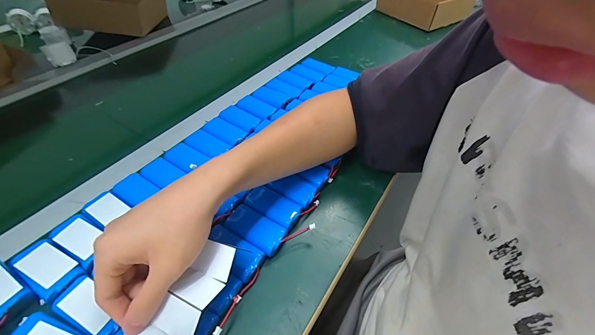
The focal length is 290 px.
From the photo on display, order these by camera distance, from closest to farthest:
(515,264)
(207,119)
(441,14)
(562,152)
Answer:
(562,152) → (515,264) → (207,119) → (441,14)

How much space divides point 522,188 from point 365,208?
0.625ft

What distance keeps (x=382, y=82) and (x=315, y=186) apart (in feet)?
0.497

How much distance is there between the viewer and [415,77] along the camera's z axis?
0.997 ft

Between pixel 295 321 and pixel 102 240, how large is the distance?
0.611ft

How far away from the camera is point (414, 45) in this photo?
715 mm

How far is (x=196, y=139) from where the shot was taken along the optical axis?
1.434 feet

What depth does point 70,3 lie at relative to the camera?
711 mm

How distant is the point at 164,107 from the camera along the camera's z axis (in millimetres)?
871

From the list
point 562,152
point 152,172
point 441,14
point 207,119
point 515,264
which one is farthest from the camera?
point 441,14

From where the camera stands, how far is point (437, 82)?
29.0cm

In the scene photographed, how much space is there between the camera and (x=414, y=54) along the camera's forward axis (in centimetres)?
32.4

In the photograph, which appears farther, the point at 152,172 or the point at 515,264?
the point at 152,172

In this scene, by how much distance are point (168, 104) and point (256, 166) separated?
2.338 feet

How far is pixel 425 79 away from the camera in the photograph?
0.977ft

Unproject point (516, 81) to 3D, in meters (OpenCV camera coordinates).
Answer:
(0.175, -0.069, 0.228)

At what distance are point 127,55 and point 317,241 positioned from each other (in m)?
0.629

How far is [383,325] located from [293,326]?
0.165 m

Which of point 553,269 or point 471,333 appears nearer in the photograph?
point 553,269

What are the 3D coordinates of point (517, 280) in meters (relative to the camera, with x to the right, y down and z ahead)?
(0.155, 0.079, 0.203)

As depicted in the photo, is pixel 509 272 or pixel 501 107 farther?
pixel 501 107

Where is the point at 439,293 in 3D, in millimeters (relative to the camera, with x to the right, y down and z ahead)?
(152, 134, 310)

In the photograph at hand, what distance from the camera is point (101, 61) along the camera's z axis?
0.626 metres
